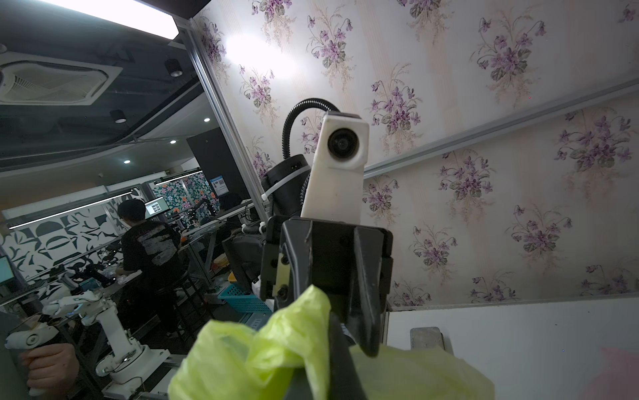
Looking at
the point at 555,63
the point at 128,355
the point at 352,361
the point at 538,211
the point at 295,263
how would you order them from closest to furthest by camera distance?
the point at 352,361, the point at 295,263, the point at 555,63, the point at 538,211, the point at 128,355

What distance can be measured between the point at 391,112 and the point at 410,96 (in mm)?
52

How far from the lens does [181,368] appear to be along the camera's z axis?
7.3 centimetres

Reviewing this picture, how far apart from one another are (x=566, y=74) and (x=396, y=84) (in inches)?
12.38

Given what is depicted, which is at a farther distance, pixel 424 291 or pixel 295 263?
pixel 424 291

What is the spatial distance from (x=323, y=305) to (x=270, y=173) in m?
0.190

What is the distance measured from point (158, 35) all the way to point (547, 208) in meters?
1.017

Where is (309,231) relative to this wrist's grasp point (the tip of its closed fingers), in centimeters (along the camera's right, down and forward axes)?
(-0.9, -3.1, 4.8)

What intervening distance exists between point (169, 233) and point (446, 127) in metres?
2.690

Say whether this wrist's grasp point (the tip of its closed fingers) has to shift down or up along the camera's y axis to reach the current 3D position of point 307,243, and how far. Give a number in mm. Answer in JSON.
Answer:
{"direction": "up", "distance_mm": 25}

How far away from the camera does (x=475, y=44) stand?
46.4 cm

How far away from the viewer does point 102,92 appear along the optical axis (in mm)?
2722

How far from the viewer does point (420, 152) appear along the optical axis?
533 millimetres

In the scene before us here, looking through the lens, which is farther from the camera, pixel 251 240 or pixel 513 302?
pixel 513 302

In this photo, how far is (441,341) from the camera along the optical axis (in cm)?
47.9

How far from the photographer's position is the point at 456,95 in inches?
19.72

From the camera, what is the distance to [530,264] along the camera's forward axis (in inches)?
21.83

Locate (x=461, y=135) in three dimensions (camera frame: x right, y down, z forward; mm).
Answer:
(312, -132, 501)

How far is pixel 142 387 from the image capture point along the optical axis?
73.3 cm

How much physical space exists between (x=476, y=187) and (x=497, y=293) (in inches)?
11.28

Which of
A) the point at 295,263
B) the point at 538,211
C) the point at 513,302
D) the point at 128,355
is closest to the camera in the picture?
the point at 295,263

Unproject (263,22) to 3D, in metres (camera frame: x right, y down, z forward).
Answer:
(-0.154, -0.434, 0.593)

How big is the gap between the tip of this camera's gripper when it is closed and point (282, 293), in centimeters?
8.4

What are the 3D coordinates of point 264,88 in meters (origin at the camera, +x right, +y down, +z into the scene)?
(-0.166, -0.296, 0.648)

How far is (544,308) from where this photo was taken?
1.611 ft

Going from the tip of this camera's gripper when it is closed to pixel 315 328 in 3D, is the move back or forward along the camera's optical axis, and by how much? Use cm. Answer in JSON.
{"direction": "back", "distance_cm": 2.5}

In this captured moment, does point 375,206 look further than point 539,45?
Yes
